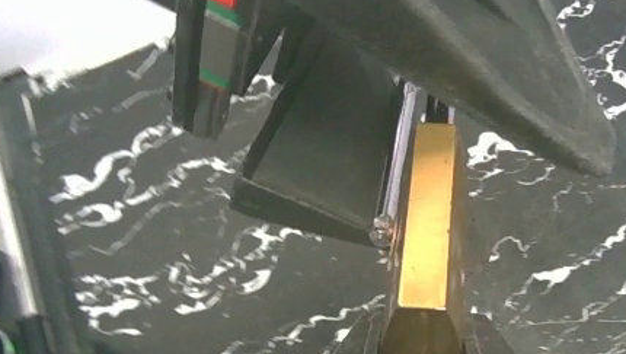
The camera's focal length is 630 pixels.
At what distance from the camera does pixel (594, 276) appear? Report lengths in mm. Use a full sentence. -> From the viewpoint of this photo, pixel (594, 276) is 449 mm away.
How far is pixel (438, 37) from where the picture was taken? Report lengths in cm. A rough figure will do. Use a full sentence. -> Pixel (438, 37) lies at roughly 12 cm from the camera.
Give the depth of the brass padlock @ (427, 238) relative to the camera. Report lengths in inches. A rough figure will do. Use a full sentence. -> The brass padlock @ (427, 238) sits 4 in from the camera.
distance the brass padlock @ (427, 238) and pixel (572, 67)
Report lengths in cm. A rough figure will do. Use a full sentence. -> Measured point to point, the brass padlock @ (427, 238) and pixel (572, 67) are 5 cm apart.
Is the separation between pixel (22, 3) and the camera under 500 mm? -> no
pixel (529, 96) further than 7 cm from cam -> yes
